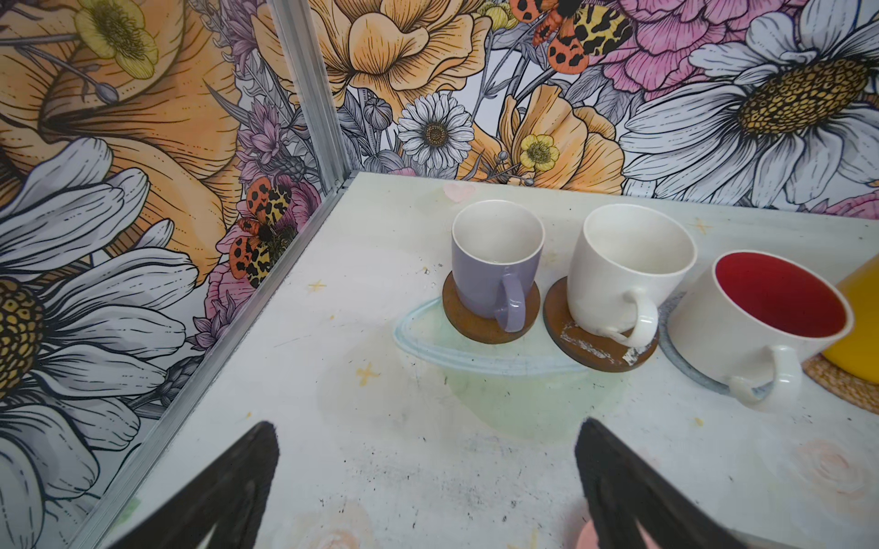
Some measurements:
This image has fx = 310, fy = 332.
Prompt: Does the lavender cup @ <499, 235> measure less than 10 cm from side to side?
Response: Yes

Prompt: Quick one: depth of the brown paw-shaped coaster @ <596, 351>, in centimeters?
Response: Around 29.7 cm.

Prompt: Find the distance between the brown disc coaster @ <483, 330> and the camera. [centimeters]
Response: It's 32.1 cm away.

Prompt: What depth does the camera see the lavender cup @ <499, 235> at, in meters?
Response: Maybe 0.339 m.

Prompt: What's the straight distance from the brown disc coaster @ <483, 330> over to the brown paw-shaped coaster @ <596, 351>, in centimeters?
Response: Approximately 10.9 cm.

